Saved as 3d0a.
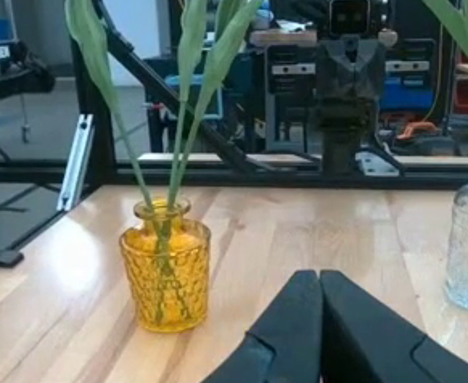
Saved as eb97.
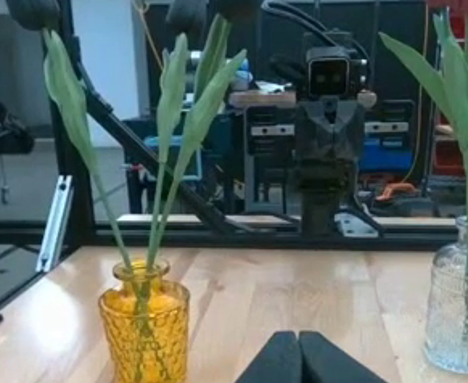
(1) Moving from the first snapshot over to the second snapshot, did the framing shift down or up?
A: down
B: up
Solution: B
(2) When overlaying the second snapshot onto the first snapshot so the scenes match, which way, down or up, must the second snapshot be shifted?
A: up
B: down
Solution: A
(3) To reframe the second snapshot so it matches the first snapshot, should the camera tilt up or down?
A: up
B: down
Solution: B
